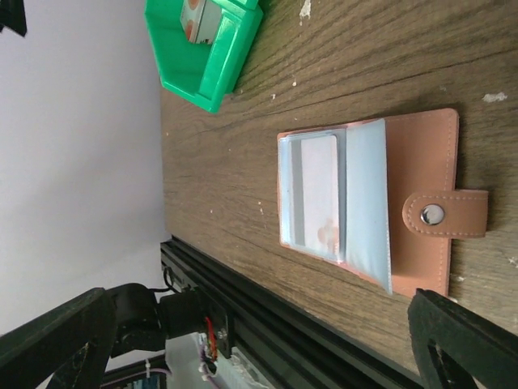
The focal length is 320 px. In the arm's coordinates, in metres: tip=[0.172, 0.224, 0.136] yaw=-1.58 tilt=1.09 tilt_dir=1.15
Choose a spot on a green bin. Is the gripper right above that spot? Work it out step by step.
Green bin: pixel (211, 76)
Spot straight below the gripper: (480, 255)
Error right in the image ≈ -0.241 m
Error up in the image ≈ 0.141 m
Image right, in the arm's axes = (cos(yaw), sin(yaw)) = (cos(-1.58), sin(-1.58)) = (-0.009, -1.000)
Image up, in the arm's axes = (-sin(yaw), cos(yaw)) = (1.000, -0.009)
Move = error right * image right + error up * image up = -0.241 * (-0.009, -1.000) + 0.141 * (1.000, -0.009) = (0.143, 0.240) m
Target = tip + move = (0.172, 0.224) + (0.143, 0.240) = (0.315, 0.464) m
Length of the move = sqrt(0.143^2 + 0.240^2) = 0.279 m
Lined up (within 0.02 m)? 0.279 >= 0.02, so no
